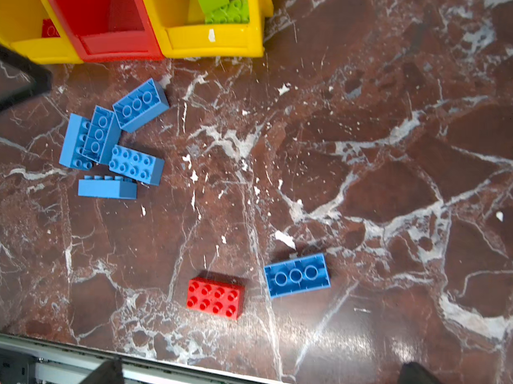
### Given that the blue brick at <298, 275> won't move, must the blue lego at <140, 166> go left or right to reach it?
Right

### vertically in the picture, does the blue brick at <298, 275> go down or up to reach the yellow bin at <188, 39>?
Up

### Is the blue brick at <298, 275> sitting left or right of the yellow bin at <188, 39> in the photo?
Right

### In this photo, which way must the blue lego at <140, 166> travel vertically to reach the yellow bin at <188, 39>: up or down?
Up

